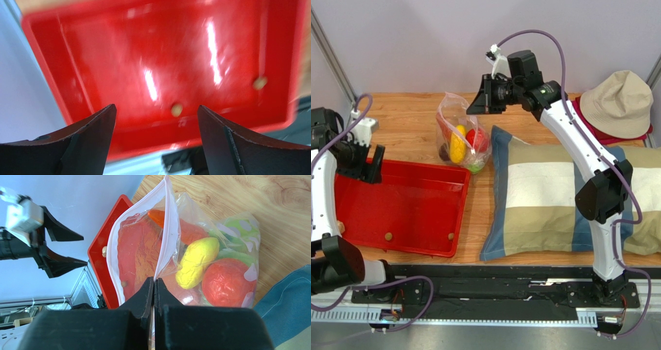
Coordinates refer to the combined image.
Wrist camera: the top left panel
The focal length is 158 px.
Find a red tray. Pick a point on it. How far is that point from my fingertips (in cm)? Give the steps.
Where the fingertips would meet: at (157, 109), depth ≈ 14.9 cm
Red tray: at (109, 54), depth ≈ 32.3 cm
Ahead = object depth - fingertip depth = 32.3 - 14.9 = 17.4 cm
Right of the fingertips ≈ -9.8 cm
Down from the fingertips ≈ -8.9 cm
Distance = √(ahead² + right² + down²) = √(17.4² + (-9.8)² + (-8.9)²) = 21.9 cm
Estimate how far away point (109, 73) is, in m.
0.337
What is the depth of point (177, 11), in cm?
29.7
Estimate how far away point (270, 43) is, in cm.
31.3
